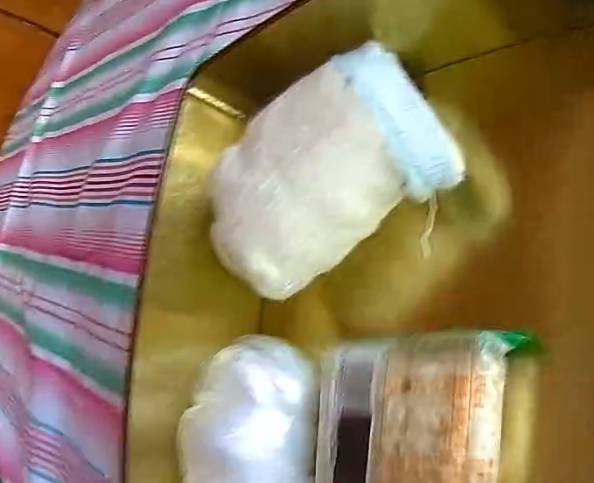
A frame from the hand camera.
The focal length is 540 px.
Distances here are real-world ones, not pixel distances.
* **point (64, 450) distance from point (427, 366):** 267 mm.
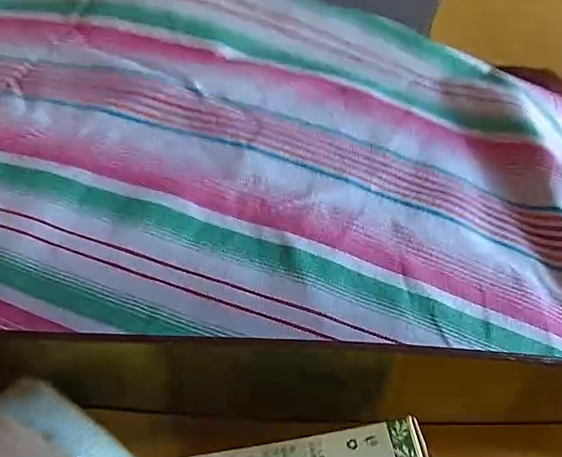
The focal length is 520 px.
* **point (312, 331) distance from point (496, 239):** 104 mm.
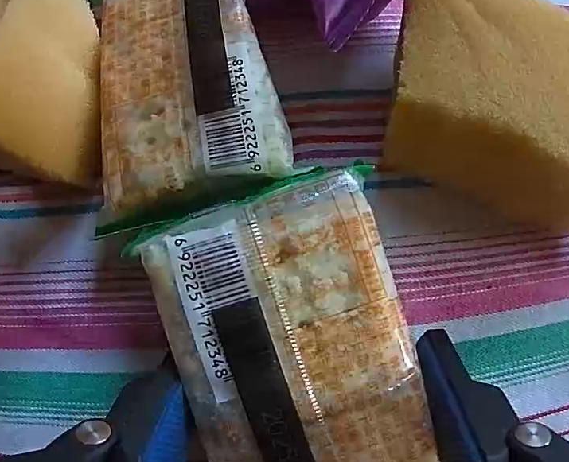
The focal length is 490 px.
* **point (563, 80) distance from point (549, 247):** 47 mm.
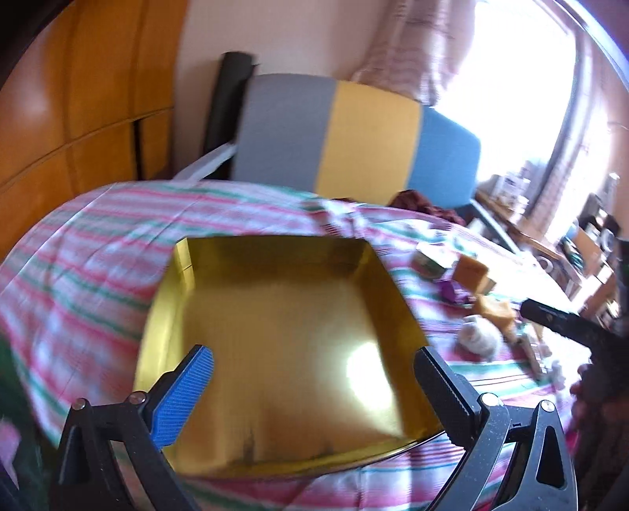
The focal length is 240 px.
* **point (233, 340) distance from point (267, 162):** 871 mm.
